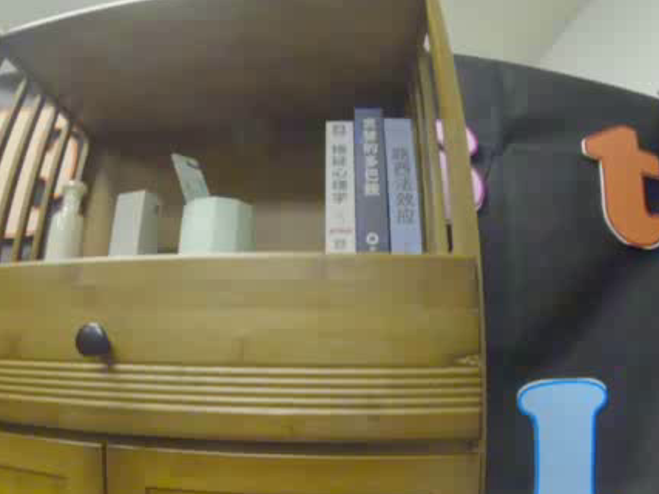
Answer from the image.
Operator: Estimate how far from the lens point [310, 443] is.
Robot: 28.0 centimeters.
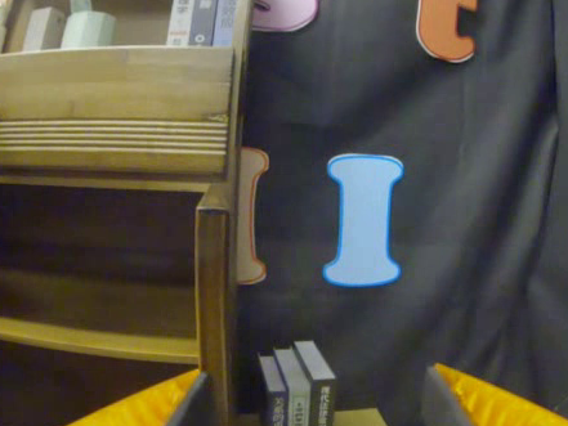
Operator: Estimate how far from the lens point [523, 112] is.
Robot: 73.8 centimeters.
